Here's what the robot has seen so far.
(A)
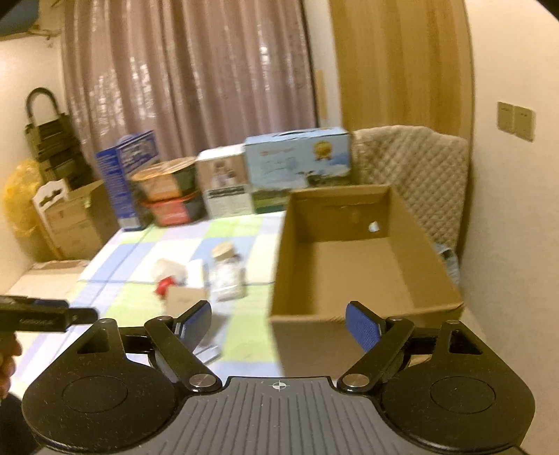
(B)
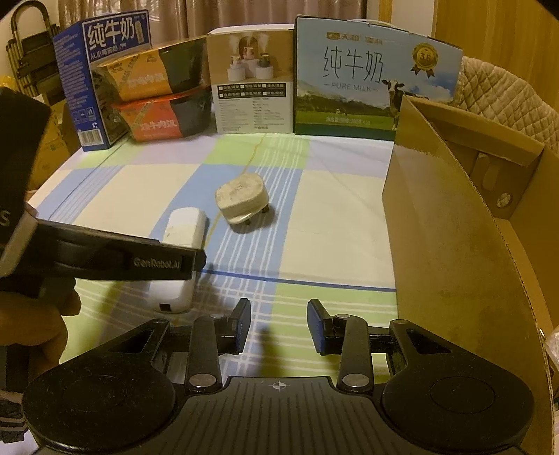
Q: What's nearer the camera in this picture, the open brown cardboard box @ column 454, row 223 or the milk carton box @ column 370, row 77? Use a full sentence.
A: In this photo, of the open brown cardboard box @ column 454, row 223 and the milk carton box @ column 370, row 77, the one closer to the camera is the open brown cardboard box.
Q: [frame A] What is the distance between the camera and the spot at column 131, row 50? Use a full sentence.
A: Relative to the camera, the spot at column 131, row 50 sits at a depth of 117.8 cm.
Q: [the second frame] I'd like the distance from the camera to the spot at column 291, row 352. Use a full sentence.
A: Looking through the camera, the spot at column 291, row 352 is about 17.7 cm away.
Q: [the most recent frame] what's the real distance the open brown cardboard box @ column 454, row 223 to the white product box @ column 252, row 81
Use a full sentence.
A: Measured in 3D, the distance from the open brown cardboard box @ column 454, row 223 to the white product box @ column 252, row 81 is 35.7 cm.
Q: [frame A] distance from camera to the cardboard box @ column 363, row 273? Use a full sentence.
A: The cardboard box @ column 363, row 273 sits 47.7 cm from the camera.
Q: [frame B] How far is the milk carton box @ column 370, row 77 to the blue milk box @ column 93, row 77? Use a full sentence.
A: The distance of the milk carton box @ column 370, row 77 from the blue milk box @ column 93, row 77 is about 47.5 cm.
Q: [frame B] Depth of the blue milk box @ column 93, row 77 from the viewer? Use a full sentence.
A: The photo places the blue milk box @ column 93, row 77 at a depth of 31.1 cm.
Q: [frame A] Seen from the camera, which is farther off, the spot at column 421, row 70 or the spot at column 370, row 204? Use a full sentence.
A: Of the two, the spot at column 421, row 70 and the spot at column 370, row 204, the farther is the spot at column 421, row 70.
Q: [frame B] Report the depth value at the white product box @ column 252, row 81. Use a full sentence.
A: Relative to the camera, the white product box @ column 252, row 81 sits at a depth of 34.4 cm.
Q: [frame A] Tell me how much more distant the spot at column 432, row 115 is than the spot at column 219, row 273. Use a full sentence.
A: Behind the spot at column 219, row 273, at a greater camera distance, sits the spot at column 432, row 115, by 18.1 cm.
